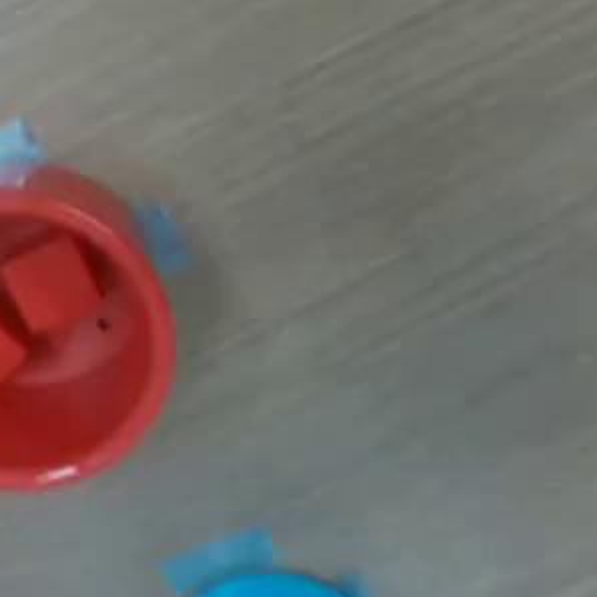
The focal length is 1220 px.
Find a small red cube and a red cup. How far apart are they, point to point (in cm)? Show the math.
Small red cube: at (49, 281), depth ≈ 38.7 cm
Red cup: at (67, 417), depth ≈ 41.0 cm
Gap in the image plane ≈ 4.4 cm
Depth gap = 41.0 - 38.7 = 2.3 cm
Distance = √(gap in the image plane² + depth gap²) = √(4.4² + 2.3²) = 5.0 cm
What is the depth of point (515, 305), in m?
0.427
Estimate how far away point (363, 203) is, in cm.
41.2
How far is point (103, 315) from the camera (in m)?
0.422
